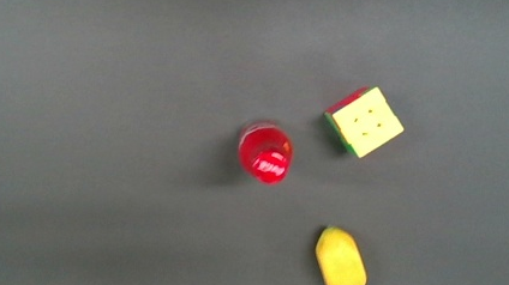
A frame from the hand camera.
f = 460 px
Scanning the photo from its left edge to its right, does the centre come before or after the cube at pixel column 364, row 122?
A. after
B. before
B
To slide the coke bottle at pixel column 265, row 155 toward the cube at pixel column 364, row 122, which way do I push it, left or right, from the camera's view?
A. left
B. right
B
